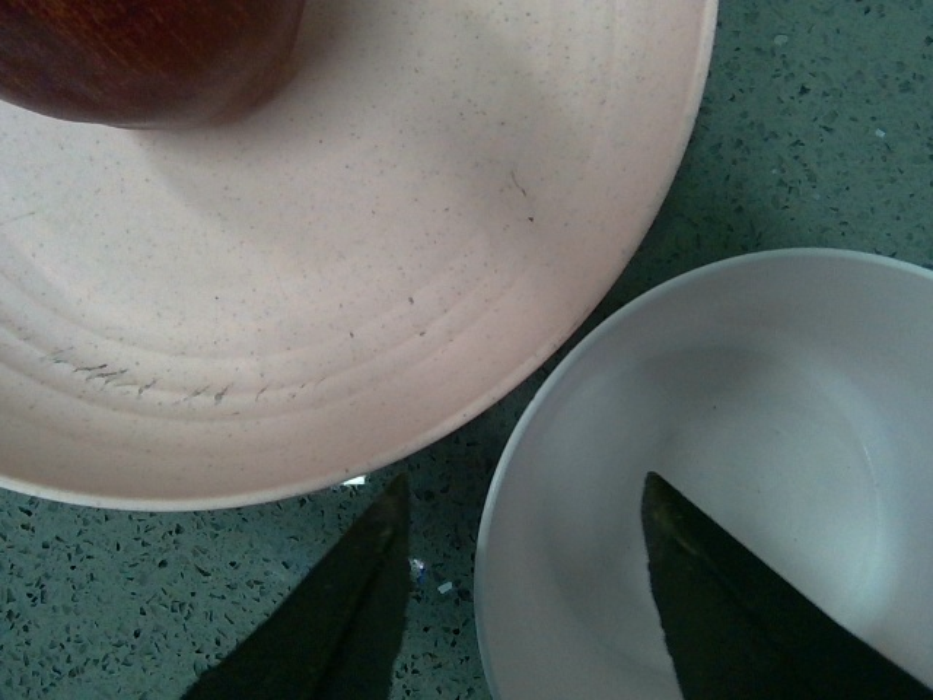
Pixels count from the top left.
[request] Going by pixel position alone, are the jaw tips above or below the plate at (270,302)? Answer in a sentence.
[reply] In the image, the jaw tips are below the plate at (270,302).
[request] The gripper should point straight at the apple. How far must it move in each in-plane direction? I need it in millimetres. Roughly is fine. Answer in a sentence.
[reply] You point straight at the apple after moving 60 mm to the left and 64 mm up.
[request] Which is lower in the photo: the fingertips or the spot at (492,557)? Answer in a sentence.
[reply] In the photo, the spot at (492,557) appears lower than the fingertips.
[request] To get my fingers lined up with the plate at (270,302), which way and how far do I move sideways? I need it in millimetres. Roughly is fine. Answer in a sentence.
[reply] Lining my fingers up with the plate at (270,302) takes a sideways move of 57 mm to the left.
